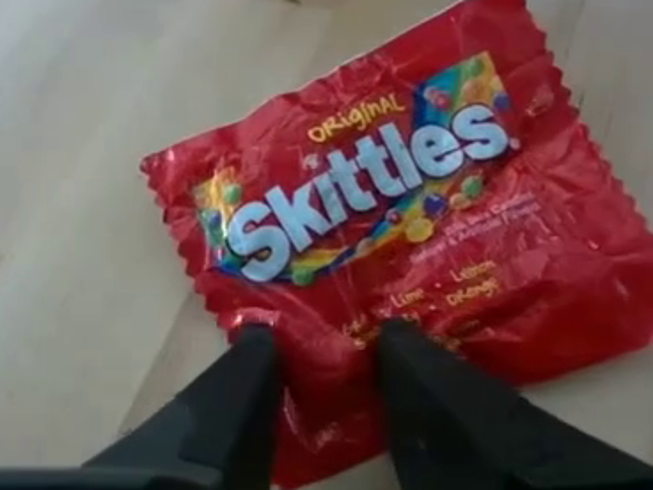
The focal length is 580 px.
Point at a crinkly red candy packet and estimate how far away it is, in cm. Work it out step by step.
Position in the image: (409, 196)
Opposite edges: (217, 317), (601, 153)
Span in pixels = √((601 - 217)² + (317 - 153)²) = 418 px
Actual span ≈ 7.5 cm
Depth = focal length · actual span / span in pixels = 580 · 7.5 / 418 = 10.4 cm
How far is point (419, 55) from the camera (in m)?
0.108
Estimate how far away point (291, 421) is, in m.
0.098
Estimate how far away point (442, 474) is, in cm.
7.5
